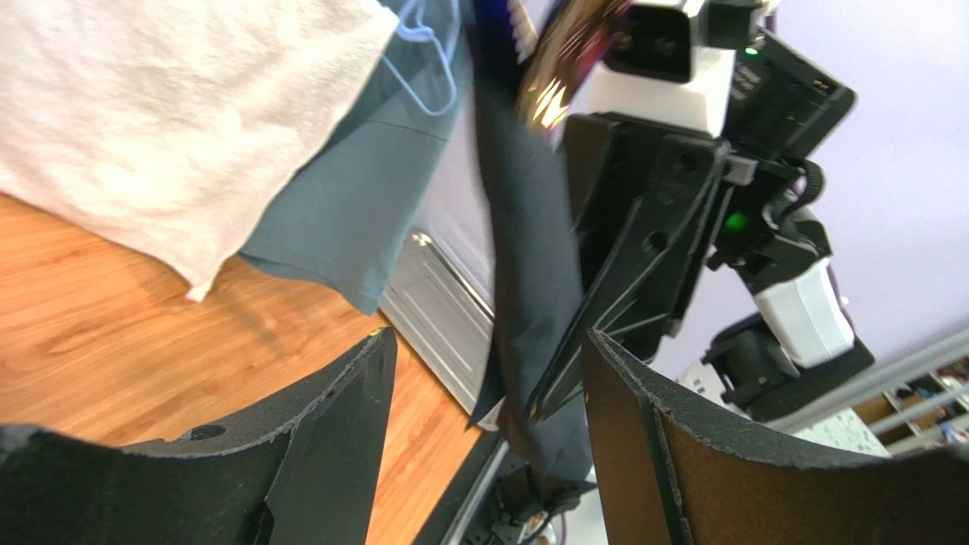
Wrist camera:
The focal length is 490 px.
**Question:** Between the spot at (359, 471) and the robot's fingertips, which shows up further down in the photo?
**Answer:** The spot at (359, 471)

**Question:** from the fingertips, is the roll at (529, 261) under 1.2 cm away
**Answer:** Nope

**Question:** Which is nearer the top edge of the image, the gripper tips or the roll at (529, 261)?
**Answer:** The roll at (529, 261)

